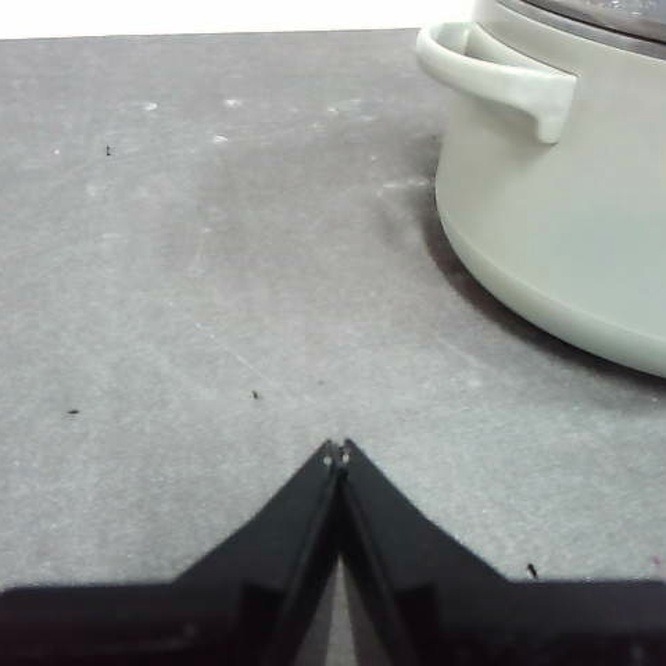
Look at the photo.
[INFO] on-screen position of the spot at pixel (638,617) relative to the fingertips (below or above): below
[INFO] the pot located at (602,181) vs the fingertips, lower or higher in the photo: higher
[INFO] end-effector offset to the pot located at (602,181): right: 9.2 centimetres; up: 4.4 centimetres; forward: 11.0 centimetres
